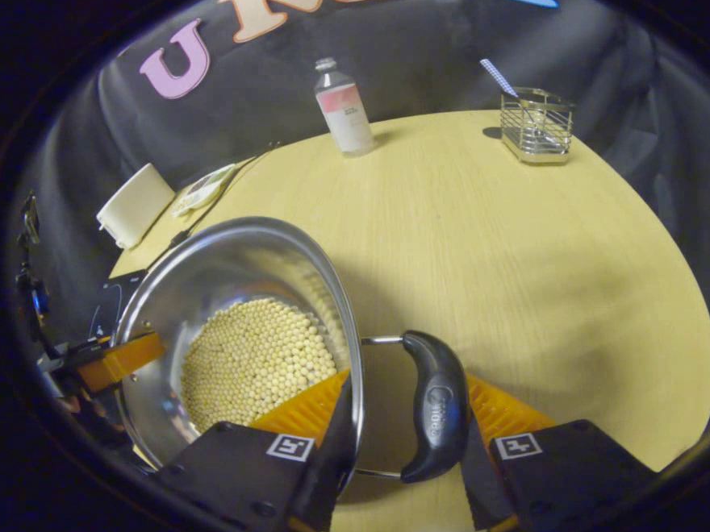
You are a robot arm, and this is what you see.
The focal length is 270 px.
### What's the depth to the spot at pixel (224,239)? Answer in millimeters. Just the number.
197

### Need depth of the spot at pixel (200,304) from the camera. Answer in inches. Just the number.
8.9

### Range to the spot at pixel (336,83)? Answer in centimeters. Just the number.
27.9

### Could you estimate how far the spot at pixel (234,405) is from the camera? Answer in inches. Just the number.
6.7

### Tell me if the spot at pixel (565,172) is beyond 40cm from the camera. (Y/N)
N.

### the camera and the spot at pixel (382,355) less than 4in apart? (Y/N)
N.

